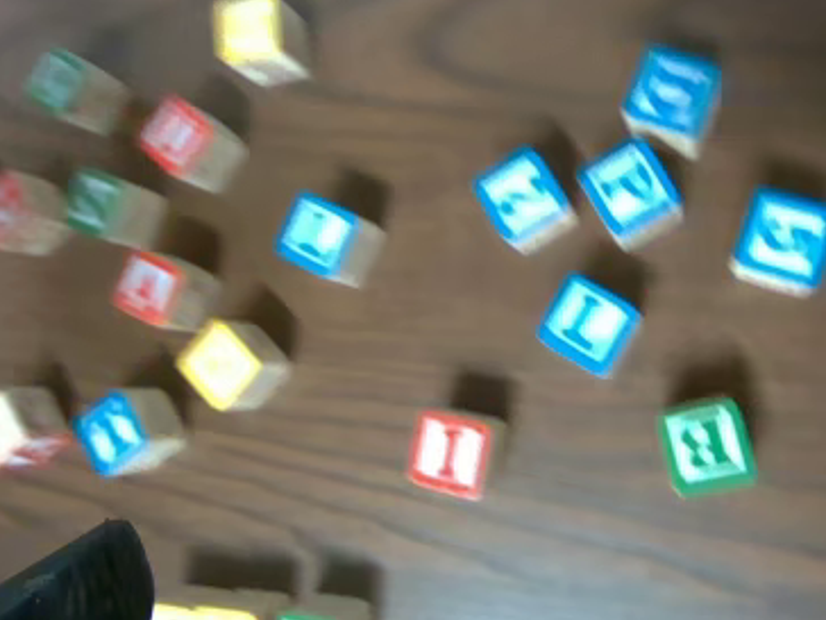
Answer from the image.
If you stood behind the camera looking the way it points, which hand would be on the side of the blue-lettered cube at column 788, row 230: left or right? Right
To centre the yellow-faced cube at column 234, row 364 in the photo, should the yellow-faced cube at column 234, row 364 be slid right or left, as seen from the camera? Right
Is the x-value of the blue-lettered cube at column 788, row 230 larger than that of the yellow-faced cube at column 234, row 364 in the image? Yes
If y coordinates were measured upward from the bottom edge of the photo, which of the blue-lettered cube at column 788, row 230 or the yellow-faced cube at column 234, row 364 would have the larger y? The blue-lettered cube
